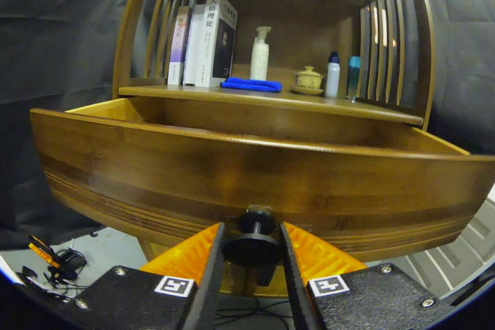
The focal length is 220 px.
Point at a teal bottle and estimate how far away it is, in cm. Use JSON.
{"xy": [354, 77], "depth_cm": 53.3}
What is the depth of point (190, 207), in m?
0.16
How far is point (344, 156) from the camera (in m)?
0.13
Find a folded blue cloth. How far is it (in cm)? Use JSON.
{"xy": [251, 83], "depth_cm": 49.1}
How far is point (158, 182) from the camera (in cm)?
15.4
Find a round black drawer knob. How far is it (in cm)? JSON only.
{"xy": [252, 248], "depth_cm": 11.4}
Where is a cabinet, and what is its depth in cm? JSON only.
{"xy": [193, 93], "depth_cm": 30.3}
